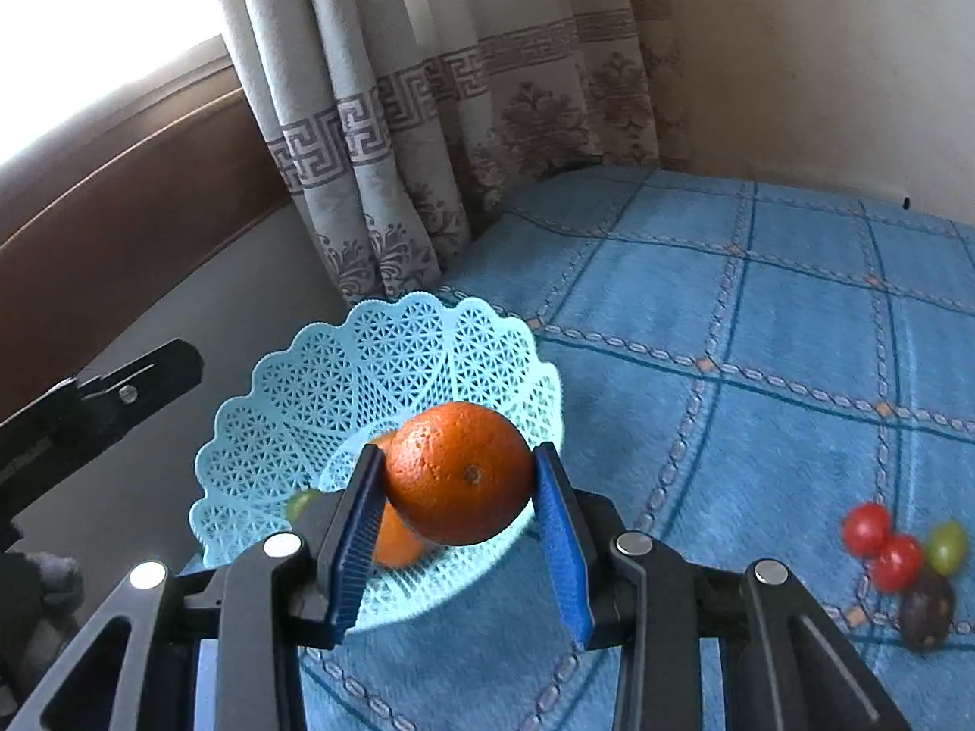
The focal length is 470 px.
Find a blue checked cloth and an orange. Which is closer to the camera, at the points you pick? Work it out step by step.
Blue checked cloth: pixel (767, 358), depth ≈ 24.8 cm
Orange: pixel (460, 464), depth ≈ 10.8 cm
Depths: 10.8 < 24.8
Closer to the camera: orange
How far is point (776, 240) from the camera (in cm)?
32.4
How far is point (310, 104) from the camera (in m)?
0.270
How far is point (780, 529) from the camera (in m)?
0.175
